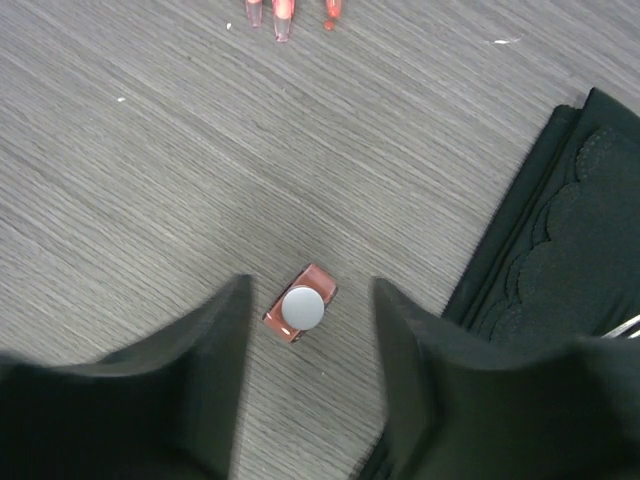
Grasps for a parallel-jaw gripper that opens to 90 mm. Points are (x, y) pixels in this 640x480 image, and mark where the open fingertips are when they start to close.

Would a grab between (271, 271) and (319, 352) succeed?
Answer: Yes

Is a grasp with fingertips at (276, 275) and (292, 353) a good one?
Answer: Yes

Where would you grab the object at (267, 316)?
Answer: [[268, 279], [320, 342]]

